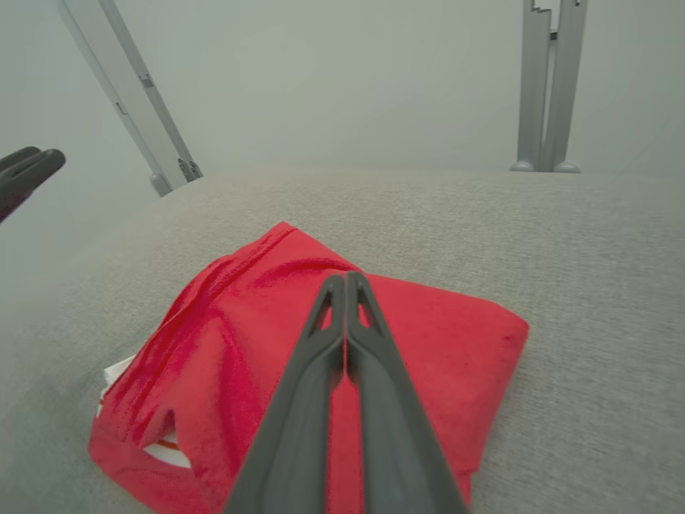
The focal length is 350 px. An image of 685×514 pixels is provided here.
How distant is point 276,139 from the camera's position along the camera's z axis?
892mm

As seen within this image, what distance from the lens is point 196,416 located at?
0.165m

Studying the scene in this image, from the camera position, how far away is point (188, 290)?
246 mm

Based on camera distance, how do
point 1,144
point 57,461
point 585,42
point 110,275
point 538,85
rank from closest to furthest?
point 57,461 < point 110,275 < point 585,42 < point 538,85 < point 1,144

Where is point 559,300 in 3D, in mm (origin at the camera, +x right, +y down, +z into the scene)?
(129, 26, 212)

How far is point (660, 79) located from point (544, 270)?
1.459 ft

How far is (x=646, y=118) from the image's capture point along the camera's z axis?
0.496 meters

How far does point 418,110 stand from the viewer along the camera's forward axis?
2.162ft

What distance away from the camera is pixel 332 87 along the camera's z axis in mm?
719

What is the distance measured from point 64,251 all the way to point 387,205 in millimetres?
985

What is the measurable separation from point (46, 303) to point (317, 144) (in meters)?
0.620

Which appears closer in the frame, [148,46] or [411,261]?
[411,261]

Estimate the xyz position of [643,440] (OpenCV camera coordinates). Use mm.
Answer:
(129, 79, 149)

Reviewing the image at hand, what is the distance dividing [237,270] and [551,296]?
0.206 m

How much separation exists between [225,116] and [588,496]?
3.324 feet

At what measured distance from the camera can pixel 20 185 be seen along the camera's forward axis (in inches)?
7.58

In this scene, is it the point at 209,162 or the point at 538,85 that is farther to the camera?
the point at 209,162

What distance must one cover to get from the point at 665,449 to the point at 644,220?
0.572ft

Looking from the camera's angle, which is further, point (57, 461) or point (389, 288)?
point (57, 461)

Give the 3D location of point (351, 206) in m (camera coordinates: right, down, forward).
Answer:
(0.009, -0.052, 0.362)

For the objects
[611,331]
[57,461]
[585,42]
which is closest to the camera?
[611,331]

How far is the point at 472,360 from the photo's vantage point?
163 millimetres

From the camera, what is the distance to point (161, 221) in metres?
0.472
